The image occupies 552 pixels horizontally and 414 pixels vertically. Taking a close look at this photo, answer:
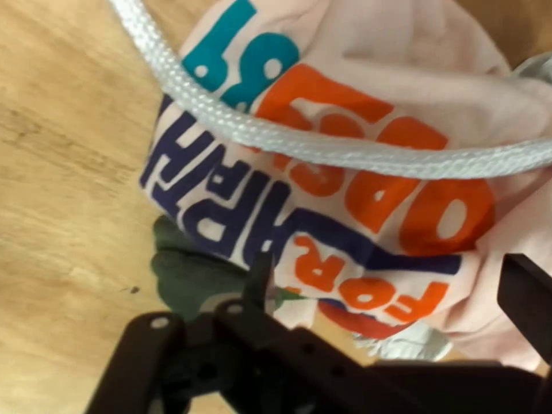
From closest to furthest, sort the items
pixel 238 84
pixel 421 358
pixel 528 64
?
1. pixel 238 84
2. pixel 528 64
3. pixel 421 358

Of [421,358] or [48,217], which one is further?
[421,358]

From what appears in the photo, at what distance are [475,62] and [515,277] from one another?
12.4 cm

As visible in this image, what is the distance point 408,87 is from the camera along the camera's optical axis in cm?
17.5

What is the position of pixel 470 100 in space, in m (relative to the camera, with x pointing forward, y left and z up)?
(0.177, -0.084, 0.046)

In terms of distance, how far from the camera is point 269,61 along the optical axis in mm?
207

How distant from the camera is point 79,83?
0.768 feet

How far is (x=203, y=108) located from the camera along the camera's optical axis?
20.2 cm

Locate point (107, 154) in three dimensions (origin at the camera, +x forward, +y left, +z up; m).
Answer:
(0.250, 0.096, 0.030)

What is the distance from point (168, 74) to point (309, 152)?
0.265 feet

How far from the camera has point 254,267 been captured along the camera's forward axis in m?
0.142

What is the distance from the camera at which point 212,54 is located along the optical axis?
0.215 meters

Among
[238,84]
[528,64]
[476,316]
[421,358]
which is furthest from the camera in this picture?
[421,358]

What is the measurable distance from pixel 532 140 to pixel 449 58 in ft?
0.199

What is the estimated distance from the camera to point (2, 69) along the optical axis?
228 mm

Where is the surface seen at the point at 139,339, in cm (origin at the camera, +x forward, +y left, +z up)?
(10.3, 3.2, -3.2)

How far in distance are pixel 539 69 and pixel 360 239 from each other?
0.529 ft

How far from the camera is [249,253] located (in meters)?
0.211

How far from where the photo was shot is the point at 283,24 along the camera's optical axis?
0.656 feet

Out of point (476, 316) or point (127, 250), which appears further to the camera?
point (127, 250)

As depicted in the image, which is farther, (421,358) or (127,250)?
(421,358)

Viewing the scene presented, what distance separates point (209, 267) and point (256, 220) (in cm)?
4.9

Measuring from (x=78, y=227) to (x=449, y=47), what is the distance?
0.233 m
